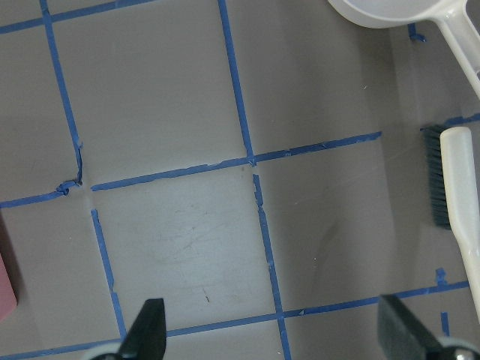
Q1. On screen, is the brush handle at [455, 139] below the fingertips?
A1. no

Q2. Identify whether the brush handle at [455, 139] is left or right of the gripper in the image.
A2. right

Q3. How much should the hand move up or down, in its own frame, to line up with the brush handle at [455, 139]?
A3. 81 mm up

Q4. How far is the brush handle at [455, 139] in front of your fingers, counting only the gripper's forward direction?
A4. 284 mm

